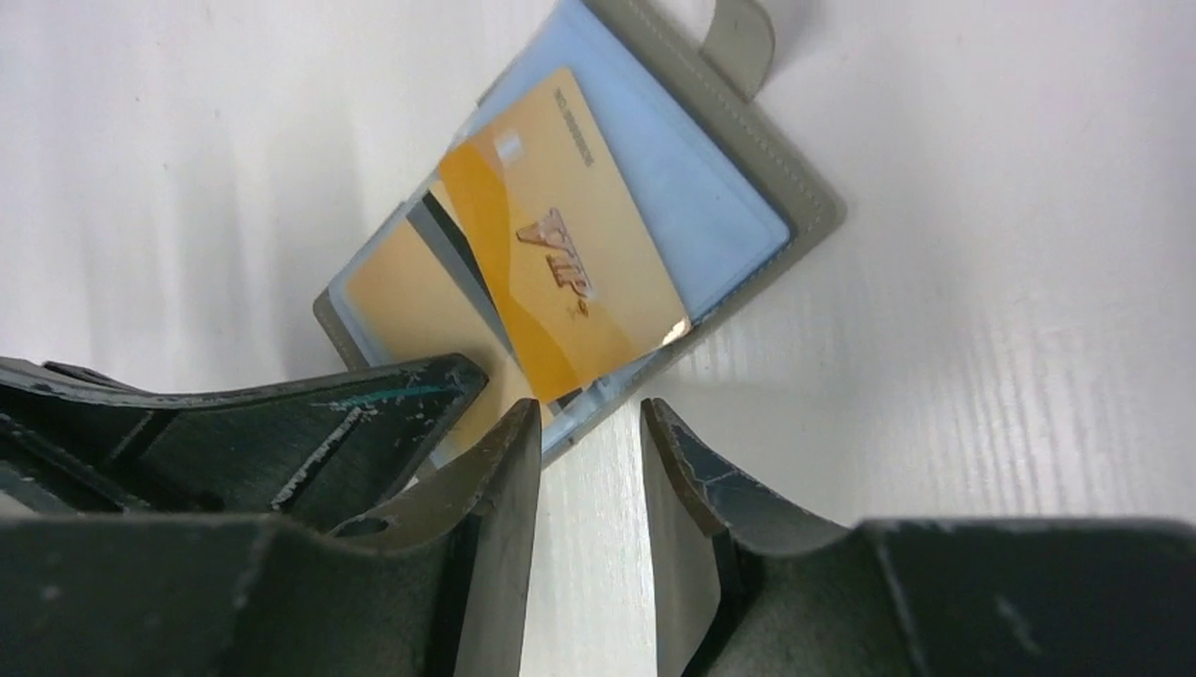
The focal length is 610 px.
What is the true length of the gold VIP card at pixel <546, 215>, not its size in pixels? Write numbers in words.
nine centimetres
